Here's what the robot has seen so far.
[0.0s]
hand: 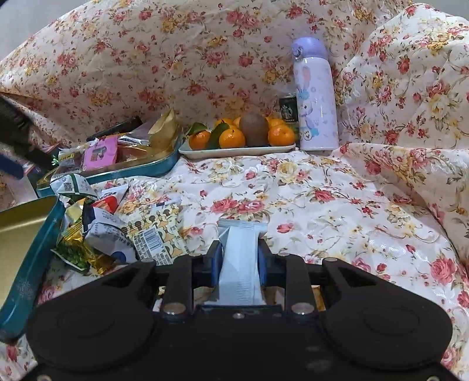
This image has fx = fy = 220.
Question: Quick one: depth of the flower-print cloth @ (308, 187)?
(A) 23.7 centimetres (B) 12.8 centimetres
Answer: (A) 23.7 centimetres

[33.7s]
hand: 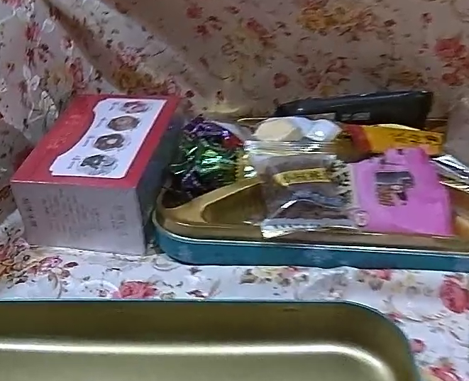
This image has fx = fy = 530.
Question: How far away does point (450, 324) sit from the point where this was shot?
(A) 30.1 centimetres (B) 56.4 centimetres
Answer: (A) 30.1 centimetres

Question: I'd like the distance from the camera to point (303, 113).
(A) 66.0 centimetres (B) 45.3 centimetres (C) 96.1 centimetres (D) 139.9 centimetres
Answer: (B) 45.3 centimetres

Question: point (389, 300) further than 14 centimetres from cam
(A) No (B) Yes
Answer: (B) Yes

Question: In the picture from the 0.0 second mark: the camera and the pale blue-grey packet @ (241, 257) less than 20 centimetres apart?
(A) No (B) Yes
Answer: (B) Yes

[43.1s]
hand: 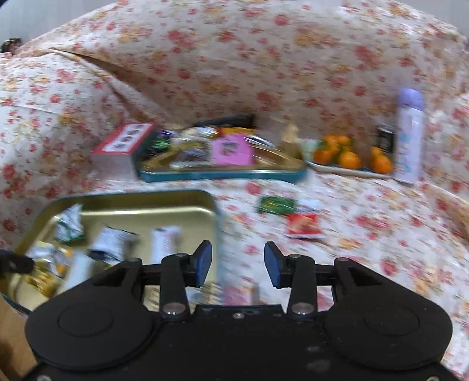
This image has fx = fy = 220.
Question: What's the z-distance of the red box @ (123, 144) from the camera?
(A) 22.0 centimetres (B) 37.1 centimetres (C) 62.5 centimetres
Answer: (B) 37.1 centimetres

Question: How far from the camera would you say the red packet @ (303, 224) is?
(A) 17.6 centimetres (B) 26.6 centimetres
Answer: (B) 26.6 centimetres

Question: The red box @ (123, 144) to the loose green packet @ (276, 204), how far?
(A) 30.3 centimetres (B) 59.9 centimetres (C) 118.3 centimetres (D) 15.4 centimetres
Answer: (A) 30.3 centimetres

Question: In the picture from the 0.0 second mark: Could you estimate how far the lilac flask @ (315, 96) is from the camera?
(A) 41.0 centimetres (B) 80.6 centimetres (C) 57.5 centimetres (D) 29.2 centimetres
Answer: (D) 29.2 centimetres

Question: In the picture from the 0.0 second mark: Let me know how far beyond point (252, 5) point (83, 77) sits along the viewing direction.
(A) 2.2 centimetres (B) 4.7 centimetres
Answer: (B) 4.7 centimetres

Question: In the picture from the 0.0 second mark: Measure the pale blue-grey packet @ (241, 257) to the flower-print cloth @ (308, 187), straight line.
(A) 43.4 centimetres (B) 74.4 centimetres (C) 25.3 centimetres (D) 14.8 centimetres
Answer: (D) 14.8 centimetres

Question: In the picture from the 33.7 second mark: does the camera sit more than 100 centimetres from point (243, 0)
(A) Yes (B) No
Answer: (B) No

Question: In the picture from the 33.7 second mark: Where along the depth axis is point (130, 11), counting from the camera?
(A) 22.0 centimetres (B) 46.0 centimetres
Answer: (B) 46.0 centimetres

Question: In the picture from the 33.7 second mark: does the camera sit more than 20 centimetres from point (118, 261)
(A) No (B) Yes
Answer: (B) Yes

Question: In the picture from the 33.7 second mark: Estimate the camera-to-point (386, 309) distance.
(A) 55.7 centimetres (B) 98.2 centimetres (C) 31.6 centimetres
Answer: (C) 31.6 centimetres

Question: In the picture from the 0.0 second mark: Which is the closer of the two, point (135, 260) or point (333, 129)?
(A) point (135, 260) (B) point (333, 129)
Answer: (A) point (135, 260)

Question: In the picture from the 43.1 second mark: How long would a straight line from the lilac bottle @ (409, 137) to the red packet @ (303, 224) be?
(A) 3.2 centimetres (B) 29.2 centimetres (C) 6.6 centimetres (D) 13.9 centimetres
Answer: (B) 29.2 centimetres

